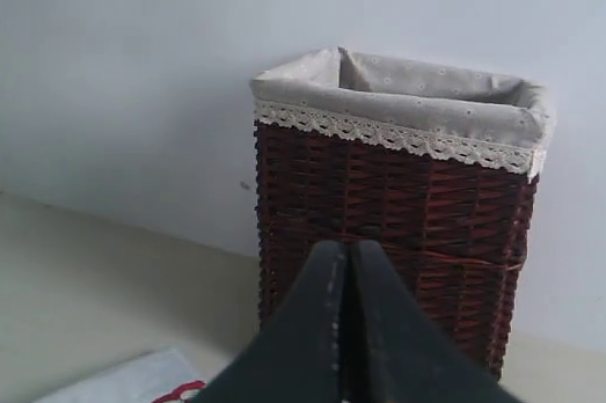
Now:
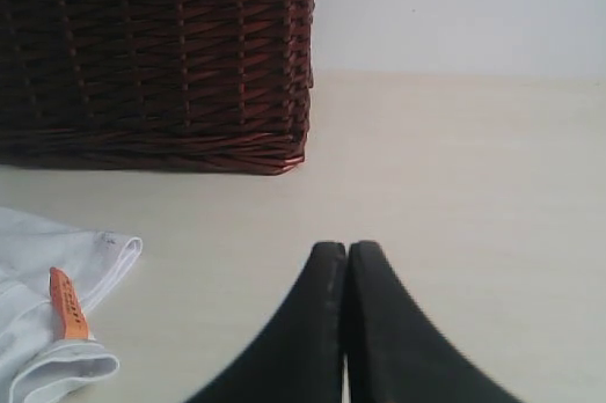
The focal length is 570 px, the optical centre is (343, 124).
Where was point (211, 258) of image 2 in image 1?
out of view
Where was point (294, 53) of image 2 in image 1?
[494, 347]
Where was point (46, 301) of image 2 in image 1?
out of view
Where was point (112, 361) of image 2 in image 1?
out of view
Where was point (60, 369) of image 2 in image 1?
out of view
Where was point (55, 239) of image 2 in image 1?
out of view
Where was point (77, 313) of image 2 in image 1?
out of view
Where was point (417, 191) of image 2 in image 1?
out of view
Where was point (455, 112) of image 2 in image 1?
out of view
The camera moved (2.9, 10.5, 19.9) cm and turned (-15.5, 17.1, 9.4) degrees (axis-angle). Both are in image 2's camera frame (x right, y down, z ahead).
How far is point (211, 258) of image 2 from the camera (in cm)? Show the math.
Same point in image 1: out of view, so can't triangulate
Estimated depth ~ 40.2 cm
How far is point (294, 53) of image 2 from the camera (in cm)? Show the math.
Same point in image 1: (494, 347)
Lens distortion: small
Without the rotation = (494, 347) rotated by (15.5, -17.1, -9.4) degrees = (335, 166)
Shift in y = 166 - 53 = 113 px
Pixels from centre = 166 - 124 = 42 px
Depth = (focal length * move down - pixels from centre * move ahead) / shift = (570 * 10.5 - 42 * 19.9) / 113 = (5985 - 835.8) / 113 = 5149.2 / 113 = 45.6 cm
